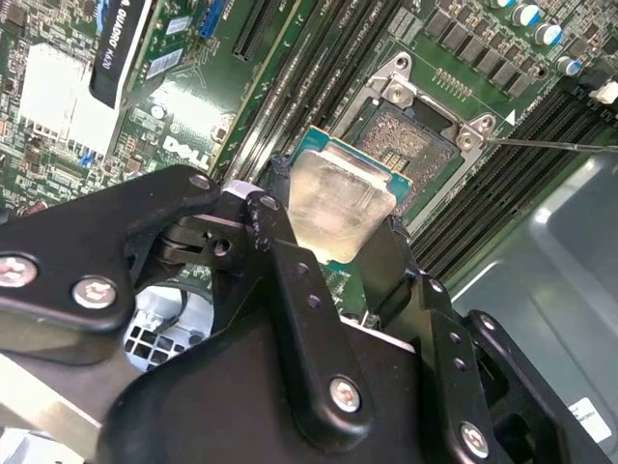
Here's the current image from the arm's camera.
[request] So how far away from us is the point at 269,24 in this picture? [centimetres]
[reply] Around 17.4 cm.
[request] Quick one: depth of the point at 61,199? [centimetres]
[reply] It's about 22.6 cm away.
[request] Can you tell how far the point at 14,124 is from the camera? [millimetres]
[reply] The depth is 202 mm.
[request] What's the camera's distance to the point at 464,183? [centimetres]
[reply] About 21.7 cm from the camera.
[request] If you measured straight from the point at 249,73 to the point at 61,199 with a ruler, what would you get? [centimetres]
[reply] Somewhere around 13.8 cm.
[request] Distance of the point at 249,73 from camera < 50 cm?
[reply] Yep.
